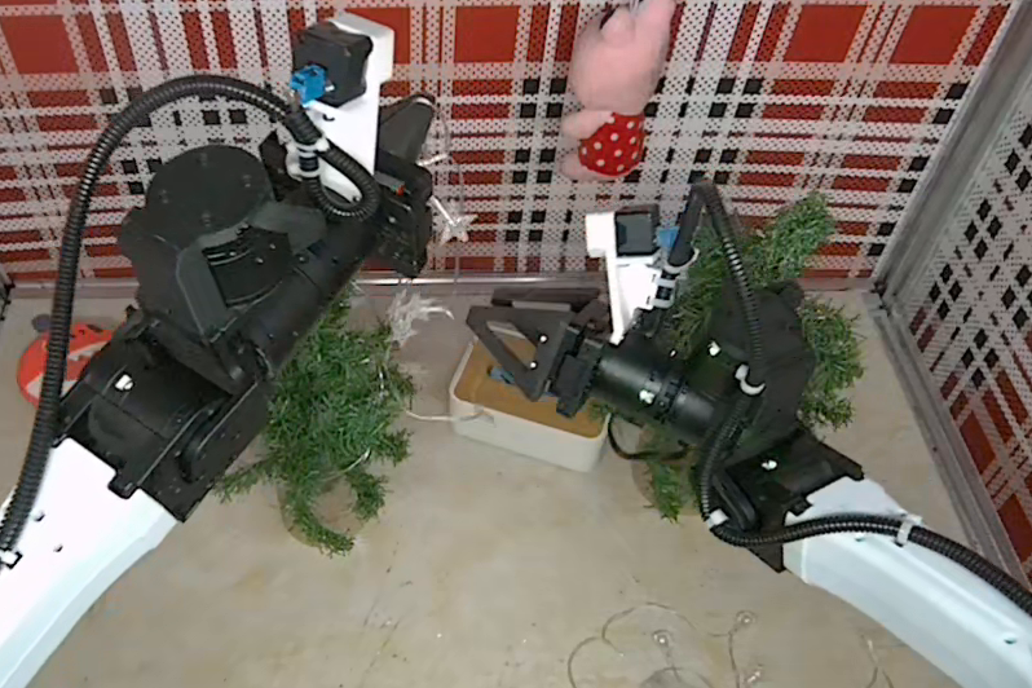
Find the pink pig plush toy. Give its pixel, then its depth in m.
(620, 53), 0.929 m
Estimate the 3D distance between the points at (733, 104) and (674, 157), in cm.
9.3
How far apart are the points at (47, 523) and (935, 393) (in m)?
1.112
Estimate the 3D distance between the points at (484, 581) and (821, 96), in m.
0.666
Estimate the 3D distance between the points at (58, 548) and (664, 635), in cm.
66.0
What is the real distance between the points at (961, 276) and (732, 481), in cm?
72.1
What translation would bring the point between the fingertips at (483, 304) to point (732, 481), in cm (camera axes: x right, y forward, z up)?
15.3, -10.7, -12.3
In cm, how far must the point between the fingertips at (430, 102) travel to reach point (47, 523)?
32.8
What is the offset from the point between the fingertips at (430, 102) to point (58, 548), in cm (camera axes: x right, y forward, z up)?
-17.2, -14.9, -24.5
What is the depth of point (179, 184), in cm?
42.9
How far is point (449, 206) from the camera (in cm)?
63.9
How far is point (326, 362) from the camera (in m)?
0.762
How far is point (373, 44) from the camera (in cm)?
46.2
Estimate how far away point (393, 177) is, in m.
0.506
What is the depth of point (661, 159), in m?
1.160
